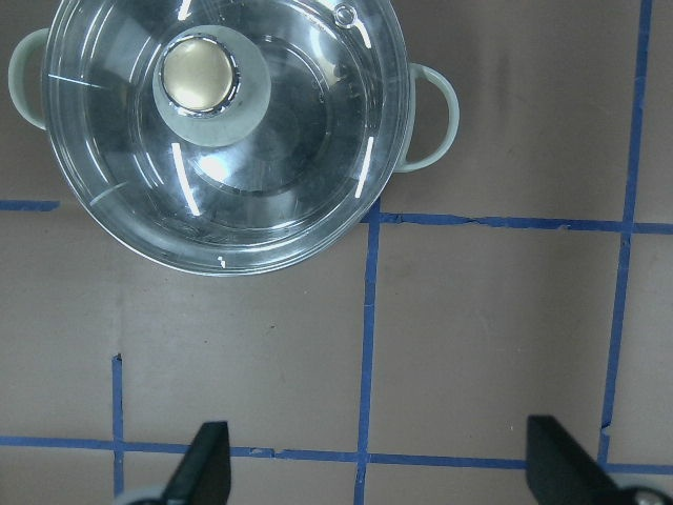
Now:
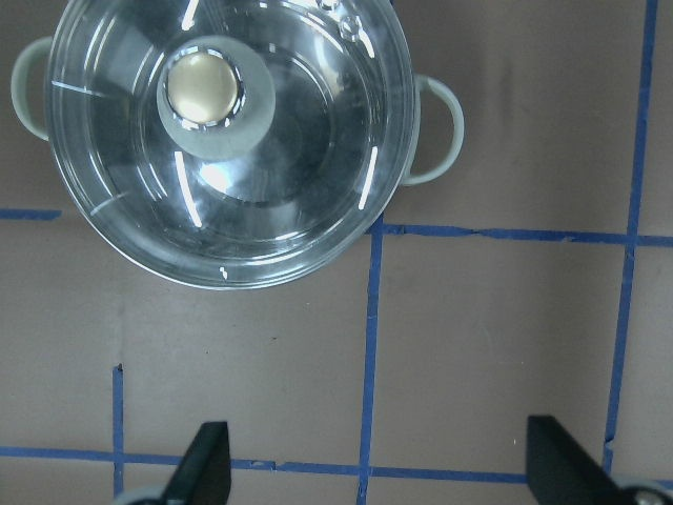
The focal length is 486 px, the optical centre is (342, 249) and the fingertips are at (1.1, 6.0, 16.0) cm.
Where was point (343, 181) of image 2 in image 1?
[339, 169]
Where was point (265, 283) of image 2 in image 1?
[262, 269]
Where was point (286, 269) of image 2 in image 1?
[283, 256]
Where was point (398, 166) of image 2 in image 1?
[393, 153]
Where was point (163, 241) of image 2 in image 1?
[160, 229]
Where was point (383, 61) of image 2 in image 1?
[378, 50]
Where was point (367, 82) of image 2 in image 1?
[363, 72]
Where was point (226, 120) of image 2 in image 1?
[221, 107]
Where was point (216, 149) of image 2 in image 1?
[211, 136]
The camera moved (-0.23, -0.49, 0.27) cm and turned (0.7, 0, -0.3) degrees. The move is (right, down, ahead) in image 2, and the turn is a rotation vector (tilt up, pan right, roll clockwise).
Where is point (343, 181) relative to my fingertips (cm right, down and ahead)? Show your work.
Match in image 1: (339, 169)
Lens distortion: small
Corrected for the turn = (339, 169) rotated by (-0.7, 0, 0.3) degrees = (339, 175)
Disparity in y = 175 − 181 = -6 px, too small to triangulate
Depth ≈ 40.1 cm
Right of the camera = (x − centre x) × depth / focal length = (343 − 342) × 40.1 / 486 = 0.1 cm
Down from the camera = (y − centre y) × depth / focal length = (181 − 249) × 40.1 / 486 = -5.6 cm
From the fingertips = (right, down, depth) − fingertips = (0.1, -5.6, 40.1) − (1.1, 6.0, 16.0) = (-1.0, -11.6, 24.1) cm
If I closed now, would that point be between the fingertips? no
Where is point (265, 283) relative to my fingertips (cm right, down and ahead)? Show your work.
Match in image 1: (262, 269)
Lens distortion: small
Corrected for the turn = (262, 269) rotated by (-0.7, 0, 0.3) degrees = (262, 275)
Disparity in y = 275 − 283 = -8 px, too small to triangulate
Depth ≈ 34.0 cm
Right of the camera = (x − centre x) × depth / focal length = (265 − 342) × 34.0 / 486 = -5.4 cm
Down from the camera = (y − centre y) × depth / focal length = (283 − 249) × 34.0 / 486 = 2.4 cm
From the fingertips = (right, down, depth) − fingertips = (-5.4, 2.4, 34.0) − (1.1, 6.0, 16.0) = (-6.5, -3.6, 18.0) cm
If I closed now, would that point be between the fingertips? no
